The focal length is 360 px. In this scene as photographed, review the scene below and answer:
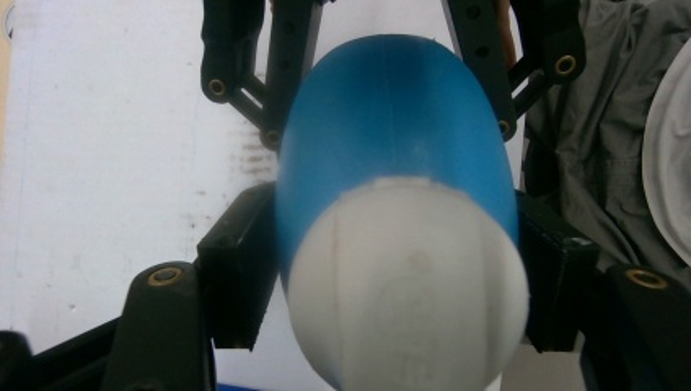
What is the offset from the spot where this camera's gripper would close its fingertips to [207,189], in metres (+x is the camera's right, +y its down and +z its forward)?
(-0.141, -0.013, 0.223)

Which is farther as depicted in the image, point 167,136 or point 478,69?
point 167,136

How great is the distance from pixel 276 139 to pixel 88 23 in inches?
14.47

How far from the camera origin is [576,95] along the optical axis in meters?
0.42

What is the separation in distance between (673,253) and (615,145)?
12.9cm

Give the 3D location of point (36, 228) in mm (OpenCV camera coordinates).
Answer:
(-312, 33, 353)

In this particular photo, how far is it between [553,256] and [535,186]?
1.390 feet

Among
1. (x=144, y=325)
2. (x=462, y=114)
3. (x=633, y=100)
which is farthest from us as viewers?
(x=633, y=100)

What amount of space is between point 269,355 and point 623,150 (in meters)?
0.44

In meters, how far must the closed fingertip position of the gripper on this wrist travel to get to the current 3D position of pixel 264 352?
0.27

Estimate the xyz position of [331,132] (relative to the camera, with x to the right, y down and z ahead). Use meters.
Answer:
(-0.003, -0.012, 0.069)

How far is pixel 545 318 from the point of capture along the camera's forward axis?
7.5 centimetres

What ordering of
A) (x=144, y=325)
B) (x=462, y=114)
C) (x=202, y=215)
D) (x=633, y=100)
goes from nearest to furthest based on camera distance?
(x=144, y=325), (x=462, y=114), (x=202, y=215), (x=633, y=100)

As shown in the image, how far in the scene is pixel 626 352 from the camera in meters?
0.06

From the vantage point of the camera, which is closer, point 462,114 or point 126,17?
point 462,114

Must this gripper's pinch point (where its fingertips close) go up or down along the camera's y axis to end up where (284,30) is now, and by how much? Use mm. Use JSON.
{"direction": "up", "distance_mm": 53}

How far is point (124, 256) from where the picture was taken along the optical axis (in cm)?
34.3

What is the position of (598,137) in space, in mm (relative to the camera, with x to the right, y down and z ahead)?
(296, -68, 410)

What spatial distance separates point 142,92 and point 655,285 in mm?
398

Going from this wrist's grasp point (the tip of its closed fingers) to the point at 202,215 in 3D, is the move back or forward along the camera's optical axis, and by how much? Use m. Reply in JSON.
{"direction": "forward", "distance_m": 0.223}

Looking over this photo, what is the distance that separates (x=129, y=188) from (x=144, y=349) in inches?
13.53

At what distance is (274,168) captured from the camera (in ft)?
1.08

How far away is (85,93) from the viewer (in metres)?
0.35

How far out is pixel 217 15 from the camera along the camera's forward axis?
9.4 cm

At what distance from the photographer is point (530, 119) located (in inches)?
18.21

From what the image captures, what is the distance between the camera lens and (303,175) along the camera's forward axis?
0.271 feet

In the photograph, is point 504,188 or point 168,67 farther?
point 168,67
